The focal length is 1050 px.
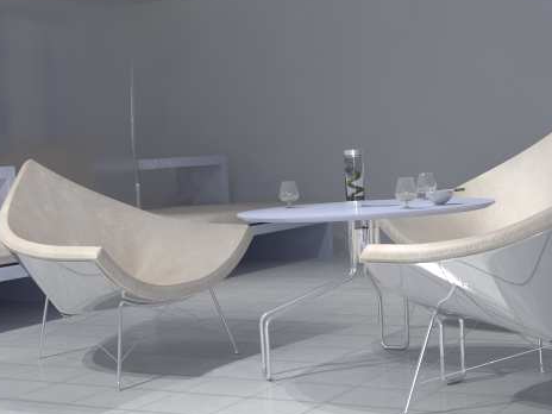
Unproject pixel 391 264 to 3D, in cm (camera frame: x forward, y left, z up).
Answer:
(266, -29, -15)

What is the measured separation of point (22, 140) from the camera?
5809mm

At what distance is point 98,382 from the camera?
137 inches

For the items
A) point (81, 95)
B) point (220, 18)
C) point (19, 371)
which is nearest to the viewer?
point (19, 371)

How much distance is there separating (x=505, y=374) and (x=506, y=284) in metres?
0.83

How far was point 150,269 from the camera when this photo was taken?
12.9 ft

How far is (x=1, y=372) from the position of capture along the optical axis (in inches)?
147

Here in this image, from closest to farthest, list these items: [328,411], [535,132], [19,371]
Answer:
[328,411] < [19,371] < [535,132]

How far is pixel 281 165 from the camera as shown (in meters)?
7.97

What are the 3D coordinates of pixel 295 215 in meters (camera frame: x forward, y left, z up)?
(3.12, -0.06, -0.03)

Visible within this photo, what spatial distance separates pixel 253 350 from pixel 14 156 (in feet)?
8.31

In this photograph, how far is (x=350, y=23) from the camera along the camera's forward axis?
7612 mm

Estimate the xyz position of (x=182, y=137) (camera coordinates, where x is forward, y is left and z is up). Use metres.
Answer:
(8.39, 0.74, 0.55)

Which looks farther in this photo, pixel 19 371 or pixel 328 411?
pixel 19 371

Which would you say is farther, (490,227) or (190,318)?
(190,318)

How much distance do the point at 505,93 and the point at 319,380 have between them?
422cm

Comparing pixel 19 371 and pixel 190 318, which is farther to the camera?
pixel 190 318

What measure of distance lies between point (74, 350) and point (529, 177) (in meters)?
1.99

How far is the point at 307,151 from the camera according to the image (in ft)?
25.8

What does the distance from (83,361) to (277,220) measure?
45.7 inches

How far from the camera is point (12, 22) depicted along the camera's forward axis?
5824 mm

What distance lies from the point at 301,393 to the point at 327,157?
15.5 feet

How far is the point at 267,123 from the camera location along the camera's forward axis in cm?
800
